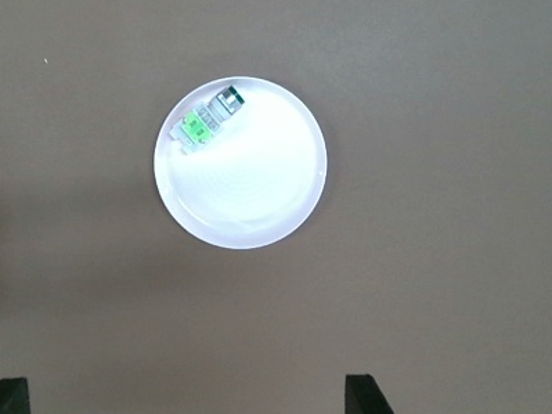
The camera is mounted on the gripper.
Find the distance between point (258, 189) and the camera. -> Approximately 587 mm
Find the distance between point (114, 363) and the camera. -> Approximately 617 mm
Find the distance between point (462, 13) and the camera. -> Approximately 571 mm
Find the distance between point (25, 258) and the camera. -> Approximately 591 mm
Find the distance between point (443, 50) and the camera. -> Approximately 576 mm
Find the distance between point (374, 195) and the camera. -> Approximately 599 mm
